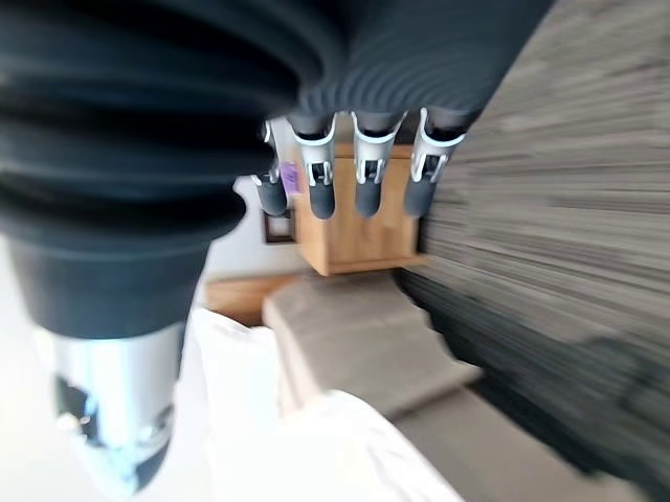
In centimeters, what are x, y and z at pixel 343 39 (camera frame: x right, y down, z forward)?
(0.5, -4.8, 6.9)

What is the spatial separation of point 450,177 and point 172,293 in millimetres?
1037

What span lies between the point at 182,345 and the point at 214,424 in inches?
40.53

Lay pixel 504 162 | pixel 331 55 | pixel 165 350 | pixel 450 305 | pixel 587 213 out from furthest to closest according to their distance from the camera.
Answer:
pixel 450 305
pixel 504 162
pixel 587 213
pixel 165 350
pixel 331 55

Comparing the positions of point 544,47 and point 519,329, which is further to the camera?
point 519,329

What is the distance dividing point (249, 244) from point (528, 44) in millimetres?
928

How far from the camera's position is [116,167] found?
5.7 centimetres

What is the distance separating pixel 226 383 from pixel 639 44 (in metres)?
1.160

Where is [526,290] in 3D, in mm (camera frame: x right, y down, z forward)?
(496, 53, 802)

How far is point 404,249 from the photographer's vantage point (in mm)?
1043

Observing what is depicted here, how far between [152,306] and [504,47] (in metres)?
0.115

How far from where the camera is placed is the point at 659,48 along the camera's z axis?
512mm

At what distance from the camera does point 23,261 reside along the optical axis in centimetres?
7.6

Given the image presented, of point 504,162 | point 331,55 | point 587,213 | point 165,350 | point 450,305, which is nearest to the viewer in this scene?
point 331,55

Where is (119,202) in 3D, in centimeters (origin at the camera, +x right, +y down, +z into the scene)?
(-3.8, -1.2, 6.3)

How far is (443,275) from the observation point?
1.069 meters

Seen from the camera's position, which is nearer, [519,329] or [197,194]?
[197,194]

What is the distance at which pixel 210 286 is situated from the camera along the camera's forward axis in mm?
1100

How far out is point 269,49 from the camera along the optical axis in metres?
0.060

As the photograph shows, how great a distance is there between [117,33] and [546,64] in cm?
90.8

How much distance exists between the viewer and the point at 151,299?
95 mm

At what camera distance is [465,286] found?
985mm

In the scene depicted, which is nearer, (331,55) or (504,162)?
(331,55)
